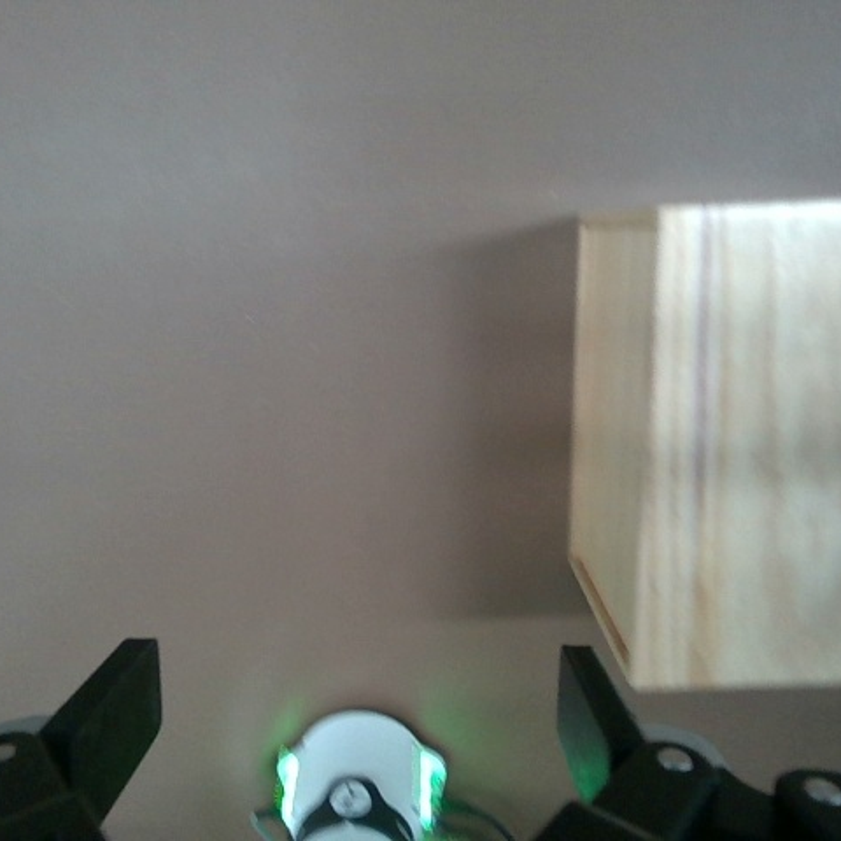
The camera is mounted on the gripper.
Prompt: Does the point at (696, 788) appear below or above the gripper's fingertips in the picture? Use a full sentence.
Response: In the picture, the point at (696, 788) is below the gripper's fingertips.

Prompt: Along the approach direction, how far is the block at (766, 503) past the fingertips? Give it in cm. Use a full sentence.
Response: Projected onto the approach axis, the distance from the fingertips to the block at (766, 503) comes to 29.9 cm.

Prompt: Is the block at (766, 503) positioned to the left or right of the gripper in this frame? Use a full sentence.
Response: To grasp the block at (766, 503), the jaws have to slide right.

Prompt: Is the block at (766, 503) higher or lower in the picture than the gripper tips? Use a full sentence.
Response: In the picture, the block at (766, 503) appears higher than the gripper tips.

